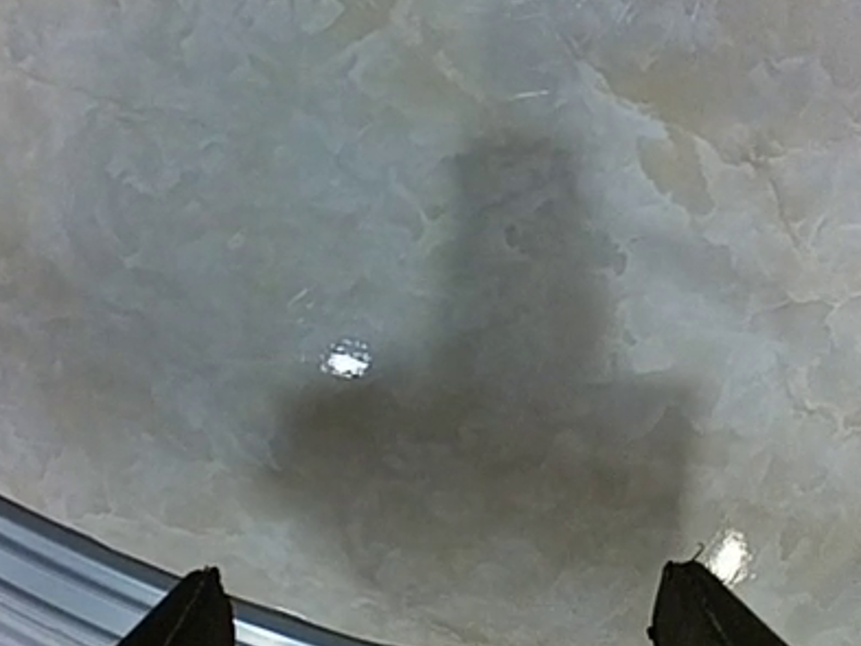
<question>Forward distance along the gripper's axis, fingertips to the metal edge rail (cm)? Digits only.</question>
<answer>11.7</answer>
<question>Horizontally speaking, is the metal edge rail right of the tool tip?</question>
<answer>No.</answer>
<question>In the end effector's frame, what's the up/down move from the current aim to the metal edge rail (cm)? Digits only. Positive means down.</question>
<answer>+17.7</answer>
